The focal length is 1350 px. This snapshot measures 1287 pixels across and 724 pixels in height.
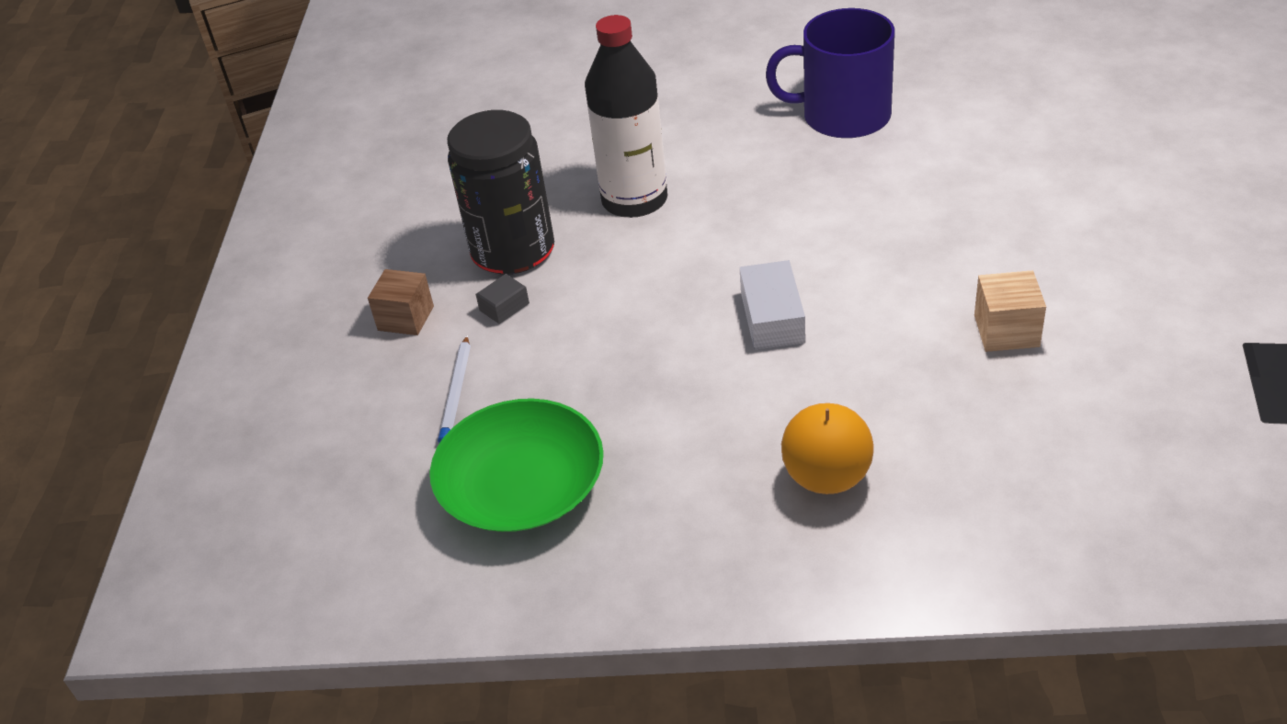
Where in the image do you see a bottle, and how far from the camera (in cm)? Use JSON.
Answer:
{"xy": [625, 123], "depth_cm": 117.6}

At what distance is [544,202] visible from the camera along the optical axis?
118.1 cm

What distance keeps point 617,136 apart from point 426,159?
9.93 inches

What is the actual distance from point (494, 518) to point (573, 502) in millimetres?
61

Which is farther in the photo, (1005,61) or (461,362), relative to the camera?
(1005,61)

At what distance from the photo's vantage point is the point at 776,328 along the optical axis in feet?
3.587

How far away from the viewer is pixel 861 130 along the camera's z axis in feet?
4.263

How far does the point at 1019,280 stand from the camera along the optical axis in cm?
107.3

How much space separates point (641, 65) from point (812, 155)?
21.7cm

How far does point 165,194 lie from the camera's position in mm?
2940

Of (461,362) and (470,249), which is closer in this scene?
(461,362)

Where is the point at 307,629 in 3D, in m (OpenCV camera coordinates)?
(-0.237, 0.189, 0.948)

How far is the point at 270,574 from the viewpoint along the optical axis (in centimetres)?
98.7

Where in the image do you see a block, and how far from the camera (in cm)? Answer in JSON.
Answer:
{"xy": [401, 301], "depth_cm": 113.4}

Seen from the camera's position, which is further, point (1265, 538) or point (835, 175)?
point (835, 175)

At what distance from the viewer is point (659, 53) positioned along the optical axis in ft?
4.745

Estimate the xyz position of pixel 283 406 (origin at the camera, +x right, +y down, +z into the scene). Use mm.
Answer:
(-297, 37, 1112)

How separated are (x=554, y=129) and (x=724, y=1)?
0.949 feet

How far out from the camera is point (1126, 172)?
1228 millimetres
